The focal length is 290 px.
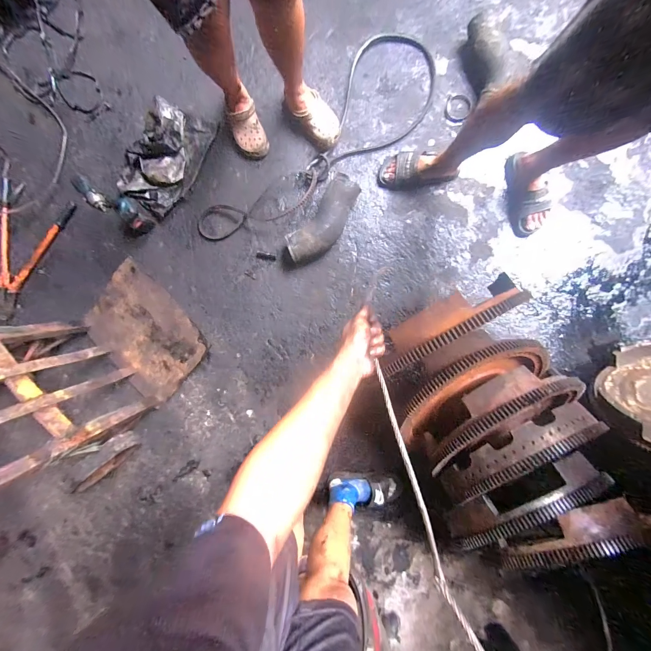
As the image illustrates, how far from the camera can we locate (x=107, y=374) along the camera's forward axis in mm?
1252

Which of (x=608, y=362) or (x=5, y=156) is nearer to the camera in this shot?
(x=608, y=362)

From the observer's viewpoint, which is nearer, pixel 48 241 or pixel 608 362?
pixel 608 362

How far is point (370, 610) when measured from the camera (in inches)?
35.08

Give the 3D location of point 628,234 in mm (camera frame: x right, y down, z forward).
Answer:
(1088, -328, 1046)

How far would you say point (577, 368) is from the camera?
3.565 feet

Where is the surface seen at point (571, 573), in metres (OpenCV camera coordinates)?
(0.717, 0.722, 0.848)

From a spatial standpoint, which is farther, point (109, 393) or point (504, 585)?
point (109, 393)

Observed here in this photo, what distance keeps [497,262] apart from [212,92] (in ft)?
4.25

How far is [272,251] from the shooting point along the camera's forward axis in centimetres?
119.4

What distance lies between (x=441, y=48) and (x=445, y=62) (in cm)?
5.1

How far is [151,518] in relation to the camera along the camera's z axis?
4.281ft

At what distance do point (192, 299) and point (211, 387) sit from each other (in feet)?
1.28

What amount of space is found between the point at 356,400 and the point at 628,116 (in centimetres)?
111.3

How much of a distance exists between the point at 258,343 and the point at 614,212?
1.43m

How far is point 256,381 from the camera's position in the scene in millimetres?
1205

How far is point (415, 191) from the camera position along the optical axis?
1117mm

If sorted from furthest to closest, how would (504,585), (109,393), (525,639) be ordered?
(109,393)
(504,585)
(525,639)

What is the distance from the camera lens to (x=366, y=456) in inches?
46.92

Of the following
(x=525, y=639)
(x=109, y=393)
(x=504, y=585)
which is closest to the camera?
(x=525, y=639)

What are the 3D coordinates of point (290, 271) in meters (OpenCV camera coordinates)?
(-0.144, -0.217, 1.179)

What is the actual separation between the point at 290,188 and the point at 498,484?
1.19 meters

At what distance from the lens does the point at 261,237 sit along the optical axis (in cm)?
119.1
